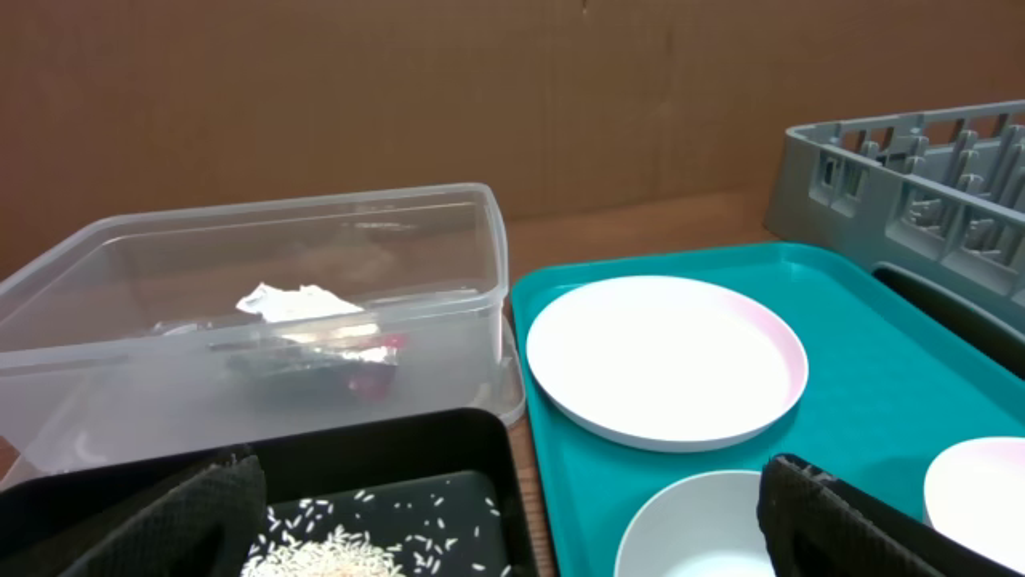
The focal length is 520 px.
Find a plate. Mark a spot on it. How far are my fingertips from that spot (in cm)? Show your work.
Where the fingertips would meet: pixel (509, 474), depth: about 9.5 cm
Plate: pixel (667, 361), depth: about 37.2 cm
Ahead = object depth - fingertip depth = 37.2 - 9.5 = 27.7 cm
Right of the fingertips: about 11.0 cm
Down from the fingertips: about 1.7 cm
Straight-line distance = sqrt(ahead^2 + right^2 + down^2) = sqrt(27.7^2 + 11.0^2 + 1.7^2) = 29.9 cm
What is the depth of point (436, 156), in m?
0.58
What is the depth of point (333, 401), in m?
0.30
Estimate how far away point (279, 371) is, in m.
0.28
